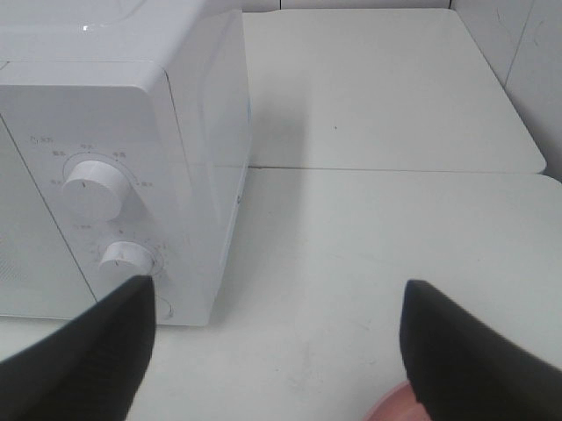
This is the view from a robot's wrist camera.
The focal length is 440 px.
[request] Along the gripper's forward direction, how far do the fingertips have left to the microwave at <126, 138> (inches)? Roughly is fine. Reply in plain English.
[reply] The forward distance from the fingertips along the approach axis to the microwave at <126, 138> is 6 inches.
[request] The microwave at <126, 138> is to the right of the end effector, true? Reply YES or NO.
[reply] NO
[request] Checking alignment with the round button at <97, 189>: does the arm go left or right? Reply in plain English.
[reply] Horizontally, the round button at <97, 189> is offset from the gripper to the left.
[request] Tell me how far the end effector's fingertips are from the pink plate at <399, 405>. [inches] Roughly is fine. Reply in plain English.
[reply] The distance separating the pink plate at <399, 405> from the fingertips is 11 inches.
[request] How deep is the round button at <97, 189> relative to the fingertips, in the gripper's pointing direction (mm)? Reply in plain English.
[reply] For the fingertips to be even with the round button at <97, 189>, the arm must advance 154 millimetres.
